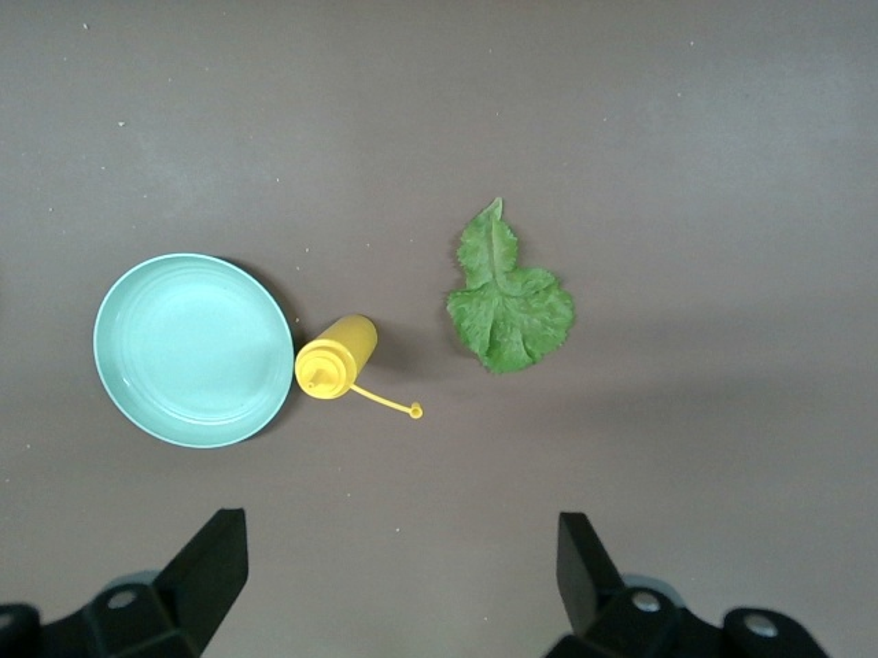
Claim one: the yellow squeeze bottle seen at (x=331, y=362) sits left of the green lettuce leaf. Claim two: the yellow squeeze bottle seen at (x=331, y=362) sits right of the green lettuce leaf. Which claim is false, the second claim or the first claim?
the second claim
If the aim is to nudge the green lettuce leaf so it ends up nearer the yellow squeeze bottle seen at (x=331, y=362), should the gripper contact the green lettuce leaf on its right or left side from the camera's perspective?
right
